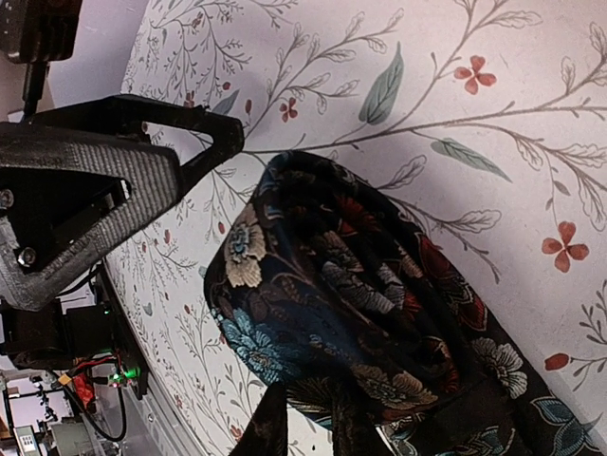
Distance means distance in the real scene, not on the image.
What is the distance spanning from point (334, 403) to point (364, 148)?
0.09m

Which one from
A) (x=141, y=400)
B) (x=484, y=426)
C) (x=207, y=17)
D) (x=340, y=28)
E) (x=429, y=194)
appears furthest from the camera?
(x=141, y=400)

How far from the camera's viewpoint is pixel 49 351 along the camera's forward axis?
0.25 m

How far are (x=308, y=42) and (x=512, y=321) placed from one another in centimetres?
14.6

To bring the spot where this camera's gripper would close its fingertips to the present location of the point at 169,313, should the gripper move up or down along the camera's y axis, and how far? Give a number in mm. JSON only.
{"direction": "down", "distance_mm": 20}

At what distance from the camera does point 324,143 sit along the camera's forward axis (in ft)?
0.44

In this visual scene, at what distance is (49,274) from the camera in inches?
3.25

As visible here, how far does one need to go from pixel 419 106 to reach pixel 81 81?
48.2cm

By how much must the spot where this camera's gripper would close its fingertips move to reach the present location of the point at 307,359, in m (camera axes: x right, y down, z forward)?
(-0.001, -0.016, -0.010)

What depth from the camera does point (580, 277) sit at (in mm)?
71

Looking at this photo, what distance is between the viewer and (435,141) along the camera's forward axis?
102mm

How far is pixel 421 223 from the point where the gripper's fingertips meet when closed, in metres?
0.07

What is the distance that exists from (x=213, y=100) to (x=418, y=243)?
15.9 cm

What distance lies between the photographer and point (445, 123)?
0.10 m

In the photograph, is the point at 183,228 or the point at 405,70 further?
the point at 183,228

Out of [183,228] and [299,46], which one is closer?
[299,46]

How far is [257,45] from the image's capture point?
16.5cm

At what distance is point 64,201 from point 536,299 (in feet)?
0.55

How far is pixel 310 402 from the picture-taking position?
8.1cm

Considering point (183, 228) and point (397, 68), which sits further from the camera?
point (183, 228)

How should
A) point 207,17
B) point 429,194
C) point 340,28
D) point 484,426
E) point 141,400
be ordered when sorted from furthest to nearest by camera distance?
point 141,400 > point 207,17 > point 340,28 > point 429,194 > point 484,426

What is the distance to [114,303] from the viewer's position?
1.149 feet

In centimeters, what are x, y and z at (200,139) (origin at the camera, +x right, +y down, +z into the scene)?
(-7.0, -5.8, 20.4)

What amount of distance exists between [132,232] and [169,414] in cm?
27.7

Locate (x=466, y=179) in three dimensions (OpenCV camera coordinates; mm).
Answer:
(52, -15, 96)

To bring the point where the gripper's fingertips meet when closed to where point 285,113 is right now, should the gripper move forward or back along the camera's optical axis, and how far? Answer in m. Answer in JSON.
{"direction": "forward", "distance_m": 0.057}

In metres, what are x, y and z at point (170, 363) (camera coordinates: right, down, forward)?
(-0.119, 0.121, 0.252)
